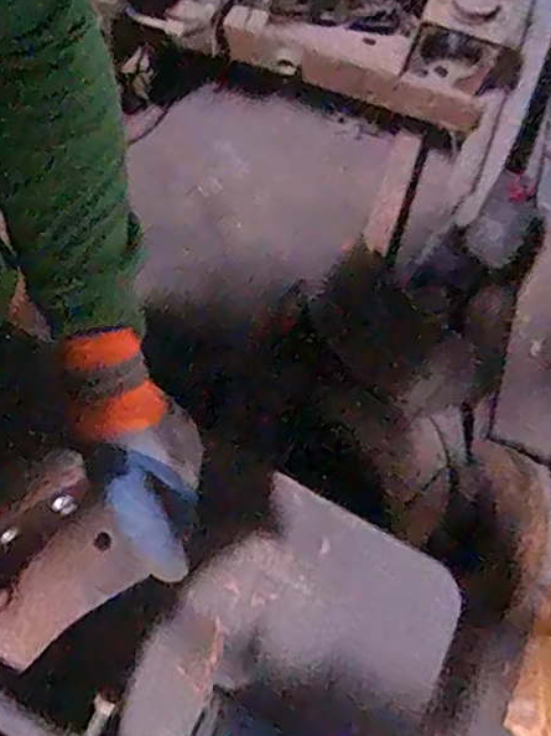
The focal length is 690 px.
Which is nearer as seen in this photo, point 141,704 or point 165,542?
point 165,542

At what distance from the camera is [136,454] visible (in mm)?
429

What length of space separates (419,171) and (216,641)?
1.043 metres

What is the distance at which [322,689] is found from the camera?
55.5 centimetres

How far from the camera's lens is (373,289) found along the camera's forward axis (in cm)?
141.3

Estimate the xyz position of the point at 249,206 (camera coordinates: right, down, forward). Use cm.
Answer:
(-5.9, -35.4, 147.0)

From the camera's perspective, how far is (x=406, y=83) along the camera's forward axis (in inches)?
50.10

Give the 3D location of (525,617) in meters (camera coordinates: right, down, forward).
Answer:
(0.377, 0.374, 1.191)

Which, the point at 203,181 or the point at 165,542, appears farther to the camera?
the point at 203,181

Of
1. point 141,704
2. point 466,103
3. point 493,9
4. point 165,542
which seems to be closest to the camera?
point 165,542

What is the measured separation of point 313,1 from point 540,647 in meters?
1.143

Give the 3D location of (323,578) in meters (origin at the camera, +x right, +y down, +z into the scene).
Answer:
(0.034, 0.160, 0.580)

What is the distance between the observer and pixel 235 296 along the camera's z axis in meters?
1.443

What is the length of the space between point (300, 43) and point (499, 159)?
43.1 cm

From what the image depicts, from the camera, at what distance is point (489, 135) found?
126.4 centimetres

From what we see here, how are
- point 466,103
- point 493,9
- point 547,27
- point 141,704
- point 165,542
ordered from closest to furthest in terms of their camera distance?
point 165,542 → point 141,704 → point 493,9 → point 466,103 → point 547,27

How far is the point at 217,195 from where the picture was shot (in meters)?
1.461

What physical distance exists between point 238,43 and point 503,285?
2.232 feet

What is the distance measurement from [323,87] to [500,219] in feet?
1.386

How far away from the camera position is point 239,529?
0.592 metres

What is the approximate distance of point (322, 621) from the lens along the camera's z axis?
1.866 ft

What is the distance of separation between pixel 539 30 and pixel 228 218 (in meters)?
0.723
